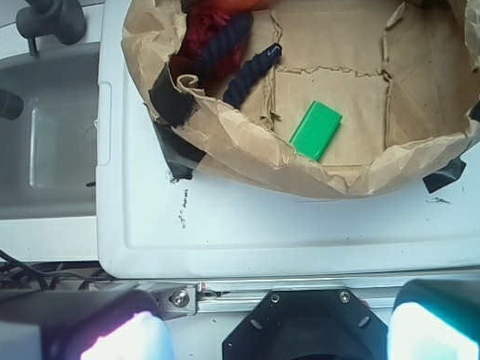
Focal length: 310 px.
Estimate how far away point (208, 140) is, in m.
0.172
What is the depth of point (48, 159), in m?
0.351
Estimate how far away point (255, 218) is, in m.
0.279
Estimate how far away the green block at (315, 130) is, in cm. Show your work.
True size ≈ 3.0 cm
Edge pixels: (300, 122), (330, 139)
Size in pixels = √((330 − 300)² + (139 − 122)²) = 34 px
Distance = focal length × true size / size in pixels = 310 × 3.0 / 34 = 27.4 cm
